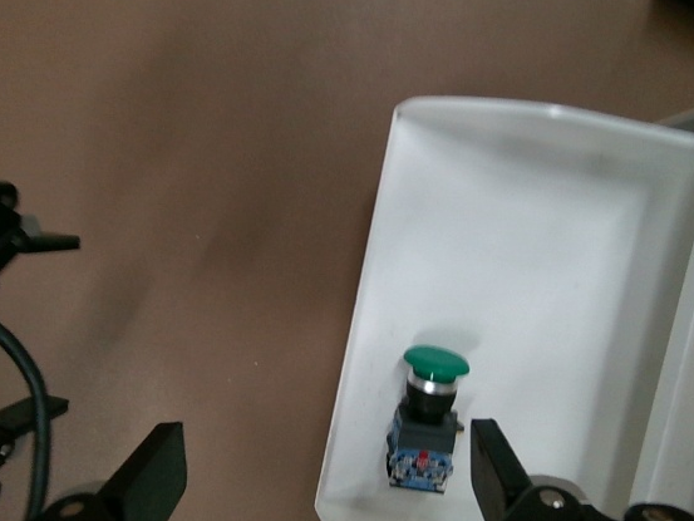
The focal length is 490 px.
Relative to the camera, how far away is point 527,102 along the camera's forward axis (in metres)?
0.370

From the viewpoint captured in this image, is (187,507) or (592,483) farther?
(187,507)

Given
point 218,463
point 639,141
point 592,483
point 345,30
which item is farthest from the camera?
point 218,463

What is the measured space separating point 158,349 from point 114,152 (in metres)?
0.158

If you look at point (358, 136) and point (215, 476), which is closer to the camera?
point (358, 136)

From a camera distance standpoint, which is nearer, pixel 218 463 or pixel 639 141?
pixel 639 141

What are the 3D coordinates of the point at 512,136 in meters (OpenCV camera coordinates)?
(0.100, -0.075, 0.289)

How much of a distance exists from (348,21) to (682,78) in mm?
262

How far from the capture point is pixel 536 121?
27.5 cm

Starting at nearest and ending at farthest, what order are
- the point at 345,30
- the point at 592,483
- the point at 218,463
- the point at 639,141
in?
1. the point at 639,141
2. the point at 592,483
3. the point at 345,30
4. the point at 218,463

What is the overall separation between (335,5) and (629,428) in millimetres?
360

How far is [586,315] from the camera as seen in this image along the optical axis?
302 millimetres

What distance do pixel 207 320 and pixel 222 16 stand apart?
234mm

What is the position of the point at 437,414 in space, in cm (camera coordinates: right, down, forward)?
(5.1, 8.8, 27.6)

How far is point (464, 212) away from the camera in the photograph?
297 mm

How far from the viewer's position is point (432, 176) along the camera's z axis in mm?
295

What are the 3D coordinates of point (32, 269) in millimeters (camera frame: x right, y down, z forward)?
(-247, 7, 385)

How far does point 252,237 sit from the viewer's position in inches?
15.02

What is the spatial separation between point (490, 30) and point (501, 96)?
50 millimetres

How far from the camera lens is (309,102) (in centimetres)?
37.2

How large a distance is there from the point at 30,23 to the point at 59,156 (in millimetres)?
100

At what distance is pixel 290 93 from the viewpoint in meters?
0.371

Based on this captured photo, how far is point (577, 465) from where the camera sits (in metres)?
0.310
